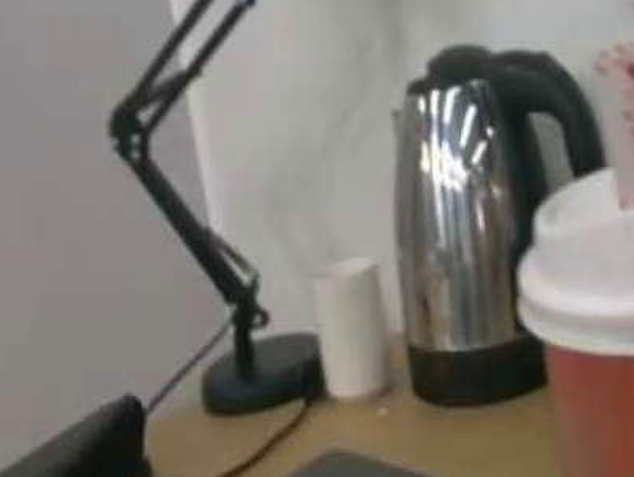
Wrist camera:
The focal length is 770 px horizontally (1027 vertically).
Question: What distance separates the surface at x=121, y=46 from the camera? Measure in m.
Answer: Around 1.221 m.

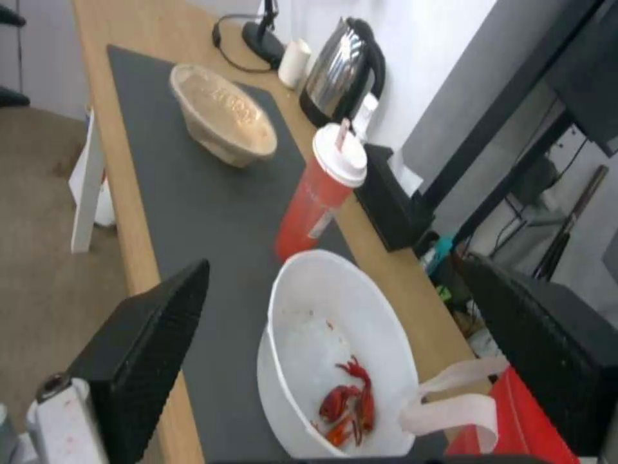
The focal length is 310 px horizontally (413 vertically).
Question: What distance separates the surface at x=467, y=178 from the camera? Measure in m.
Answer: Around 1.130 m.

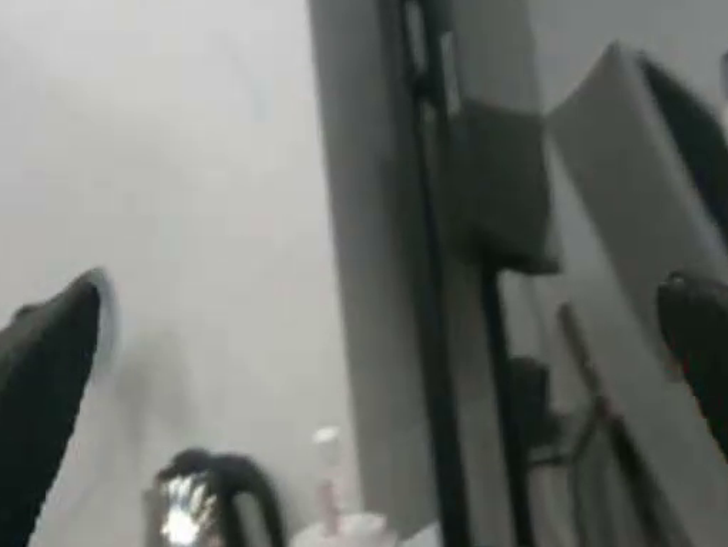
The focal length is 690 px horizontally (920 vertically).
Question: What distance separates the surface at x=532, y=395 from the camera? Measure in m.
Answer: Around 1.983 m.

